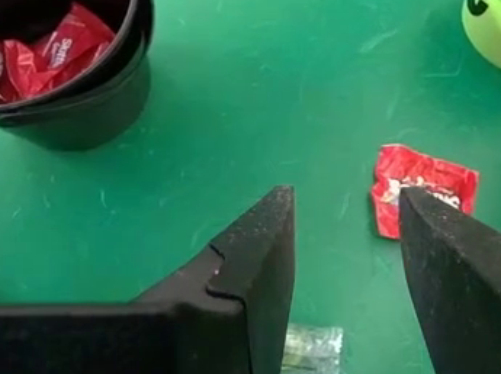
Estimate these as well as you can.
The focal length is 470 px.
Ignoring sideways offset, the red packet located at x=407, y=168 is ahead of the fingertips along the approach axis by 22.8 cm.
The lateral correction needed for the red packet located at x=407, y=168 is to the right.
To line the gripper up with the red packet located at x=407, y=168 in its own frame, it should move 6.6 cm to the right and 9.8 cm down.
